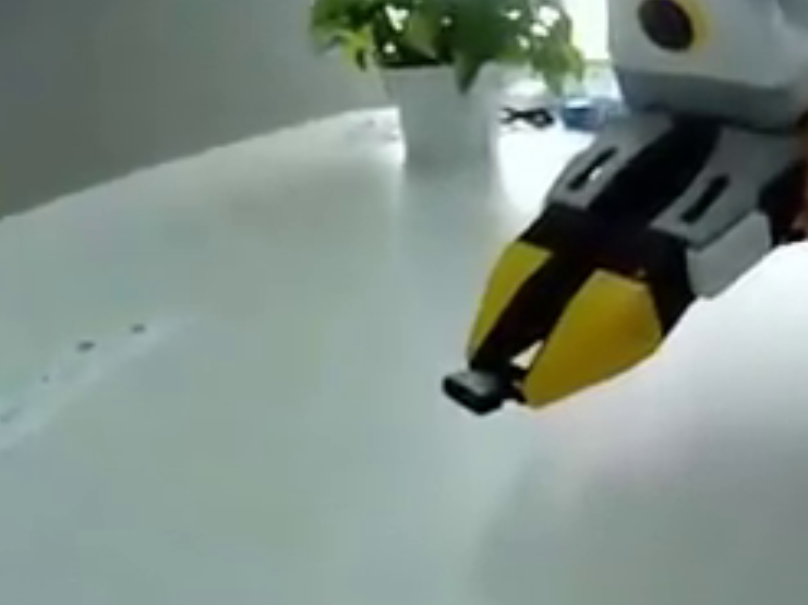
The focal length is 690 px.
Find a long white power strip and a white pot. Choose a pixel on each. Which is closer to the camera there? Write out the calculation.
Long white power strip: at (8, 426), depth ≈ 28.8 cm
White pot: at (449, 125), depth ≈ 85.2 cm
Depths: 28.8 < 85.2
Answer: long white power strip
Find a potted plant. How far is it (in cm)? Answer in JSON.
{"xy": [459, 1], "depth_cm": 75.7}
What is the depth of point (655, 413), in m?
0.282
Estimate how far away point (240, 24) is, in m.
2.247
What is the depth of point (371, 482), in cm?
24.6
